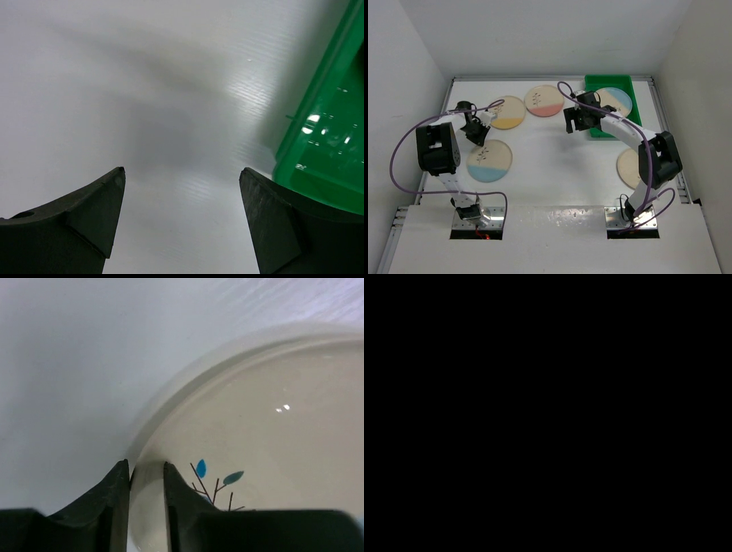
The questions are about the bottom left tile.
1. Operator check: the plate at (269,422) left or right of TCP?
right
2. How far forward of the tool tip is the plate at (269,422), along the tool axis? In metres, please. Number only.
0.012
